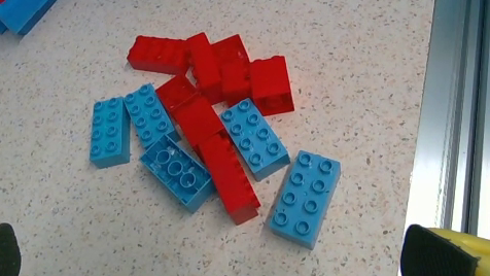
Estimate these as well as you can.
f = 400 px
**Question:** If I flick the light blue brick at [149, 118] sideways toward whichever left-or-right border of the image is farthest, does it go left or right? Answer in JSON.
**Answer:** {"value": "right"}

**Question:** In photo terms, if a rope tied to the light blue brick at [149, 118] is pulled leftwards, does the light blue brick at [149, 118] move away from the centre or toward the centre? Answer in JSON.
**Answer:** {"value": "away from the centre"}

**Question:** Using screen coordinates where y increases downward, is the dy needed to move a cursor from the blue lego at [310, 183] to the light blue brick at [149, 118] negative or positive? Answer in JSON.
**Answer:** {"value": "negative"}

